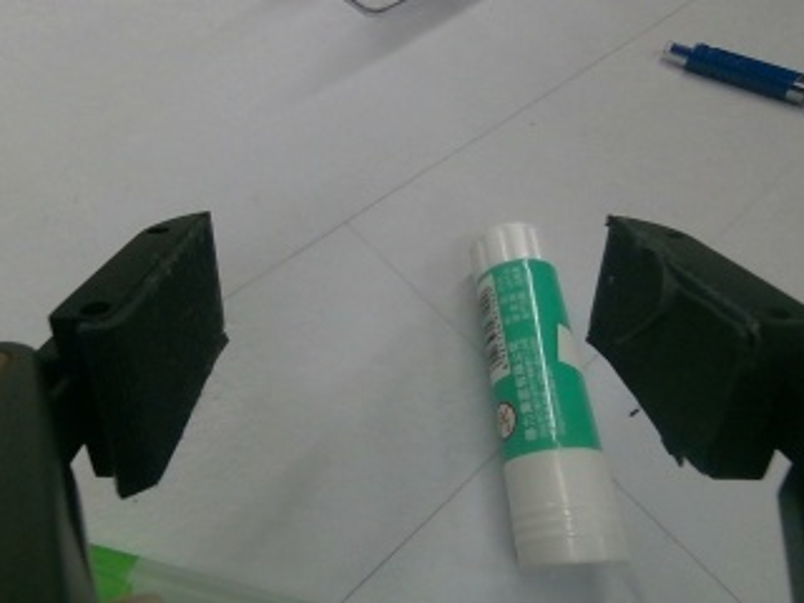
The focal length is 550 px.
The blue pen is at a depth of 24 cm.
The real-world width of the glue stick is close to 2 cm.
The distance from the blue pen near [795, 86] to the glue stick near [533, 403] is 21 cm.
At full length, the glue stick measures close to 9 cm.
The picture puts the glue stick at a depth of 14 cm.
